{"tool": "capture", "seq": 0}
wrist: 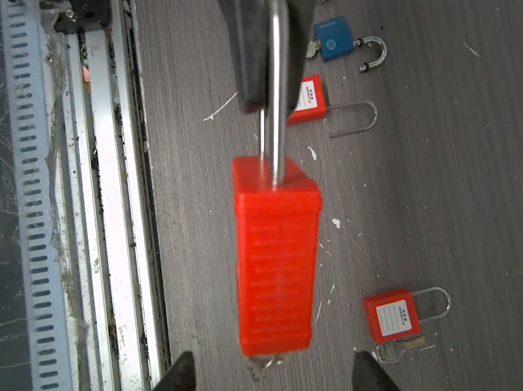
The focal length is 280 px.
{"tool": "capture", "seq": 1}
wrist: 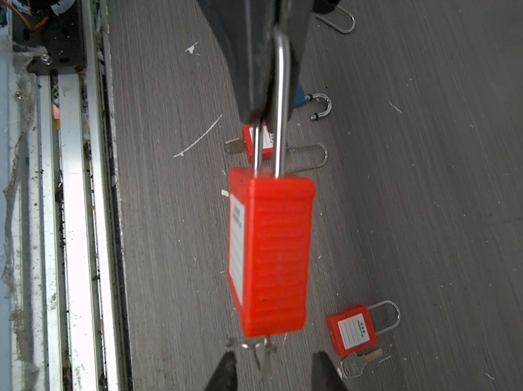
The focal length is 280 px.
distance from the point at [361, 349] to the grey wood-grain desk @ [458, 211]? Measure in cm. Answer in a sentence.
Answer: Measured in 3D, the distance from the point at [361, 349] to the grey wood-grain desk @ [458, 211] is 22.1 cm.
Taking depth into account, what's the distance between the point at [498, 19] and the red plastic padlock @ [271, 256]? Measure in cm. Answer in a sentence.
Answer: The point at [498, 19] and the red plastic padlock @ [271, 256] are 64.6 cm apart.
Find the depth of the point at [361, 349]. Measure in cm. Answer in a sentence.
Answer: The camera is separated from the point at [361, 349] by 30.7 cm.
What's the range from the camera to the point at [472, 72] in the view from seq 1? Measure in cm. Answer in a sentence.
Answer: The scene depth at the point at [472, 72] in the view from seq 1 is 43.6 cm.
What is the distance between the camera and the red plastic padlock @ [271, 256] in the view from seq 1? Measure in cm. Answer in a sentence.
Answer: The red plastic padlock @ [271, 256] in the view from seq 1 sits 8.0 cm from the camera.
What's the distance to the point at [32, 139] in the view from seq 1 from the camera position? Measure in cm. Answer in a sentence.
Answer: Measured from the camera, the point at [32, 139] in the view from seq 1 is 32.6 cm away.
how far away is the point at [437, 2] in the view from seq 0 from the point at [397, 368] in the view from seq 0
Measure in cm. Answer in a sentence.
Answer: As the crow flies, the point at [397, 368] in the view from seq 0 to the point at [437, 2] in the view from seq 0 is 38.5 cm.
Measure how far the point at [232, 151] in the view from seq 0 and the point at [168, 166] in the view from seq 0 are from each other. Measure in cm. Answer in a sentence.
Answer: The 3D distance between the point at [232, 151] in the view from seq 0 and the point at [168, 166] in the view from seq 0 comes to 7.0 cm.
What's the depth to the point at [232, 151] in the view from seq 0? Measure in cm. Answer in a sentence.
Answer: The point at [232, 151] in the view from seq 0 sits 31.2 cm from the camera.
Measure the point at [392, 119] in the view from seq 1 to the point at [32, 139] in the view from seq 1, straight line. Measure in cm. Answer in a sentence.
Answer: The point at [32, 139] in the view from seq 1 lies at a distance from the point at [392, 119] in the view from seq 1 of about 44.6 cm.
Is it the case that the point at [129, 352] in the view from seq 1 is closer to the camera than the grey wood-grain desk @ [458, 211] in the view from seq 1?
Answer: Yes.
